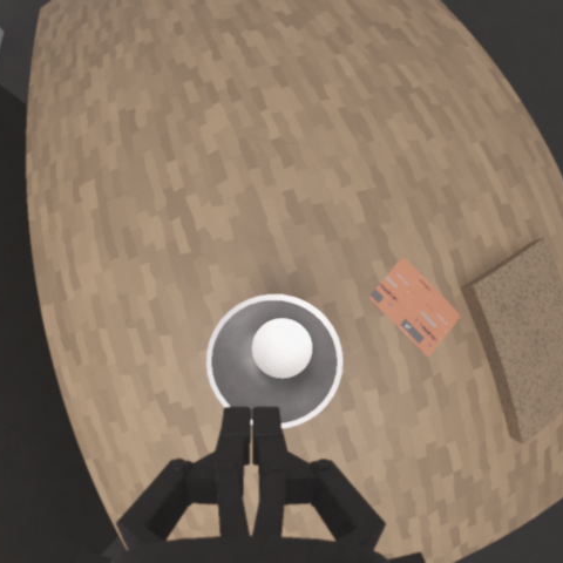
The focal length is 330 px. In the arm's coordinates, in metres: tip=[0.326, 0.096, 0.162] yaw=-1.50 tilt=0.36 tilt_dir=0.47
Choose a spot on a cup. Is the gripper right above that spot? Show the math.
Cup: pixel (275, 358)
Going straight down, the gripper lands at: (278, 363)
Error right in the image ≈ -0.004 m
Error up in the image ≈ 0.005 m
Image right, in the arm's axes = (cos(yaw), sin(yaw)) = (cos(-1.50), sin(-1.50)) = (0.071, -0.997)
Image up, in the arm's axes = (-sin(yaw), cos(yaw)) = (0.997, 0.071)
Move = error right × image right + error up × image up = -0.004 × (0.071, -0.997) + 0.005 × (0.997, 0.071) = (0.005, 0.004) m
Target = tip + move = (0.326, 0.096) + (0.005, 0.004) = (0.331, 0.100) m
Distance to move = √(0.005² + 0.004²) = 0.006 m
Lined up (within 0.02 m)? 0.006 < 0.02, so yes
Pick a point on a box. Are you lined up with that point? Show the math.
Box: pixel (528, 338)
Going straight down, the gripper lands at: (278, 363)
Error right in the image ≈ 0.253 m
Error up in the image ≈ 0.015 m
Image right, in the arm's axes = (cos(yaw), sin(yaw)) = (cos(-1.50), sin(-1.50)) = (0.071, -0.997)
Image up, in the arm's axes = (-sin(yaw), cos(yaw)) = (0.997, 0.071)
Move = error right × image right + error up × image up = 0.253 × (0.071, -0.997) + 0.015 × (0.997, 0.071) = (0.033, -0.251) m
Target = tip + move = (0.326, 0.096) + (0.033, -0.251) = (0.359, -0.155) m
Distance to move = √(0.033² + (-0.251)²) = 0.253 m
Lined up (within 0.02 m)? 0.253 ≥ 0.02, so no
